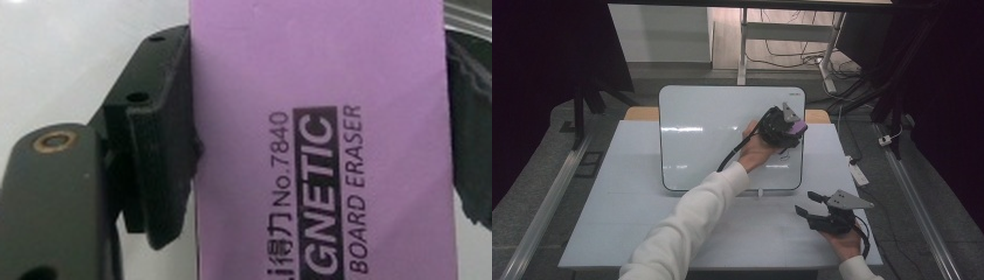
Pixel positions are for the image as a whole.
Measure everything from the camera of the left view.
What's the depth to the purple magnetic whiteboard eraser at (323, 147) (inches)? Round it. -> I'd say 4 inches.
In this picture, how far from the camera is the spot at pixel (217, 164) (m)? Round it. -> It's roughly 0.10 meters from the lens.
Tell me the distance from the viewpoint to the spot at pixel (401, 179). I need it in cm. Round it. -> The camera is 9 centimeters from the spot at pixel (401, 179).
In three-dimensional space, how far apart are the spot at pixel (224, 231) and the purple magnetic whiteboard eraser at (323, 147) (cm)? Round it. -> Approximately 3 centimeters.
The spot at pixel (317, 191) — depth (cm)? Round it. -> I'd say 10 centimeters.
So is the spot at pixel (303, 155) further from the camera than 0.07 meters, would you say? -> yep
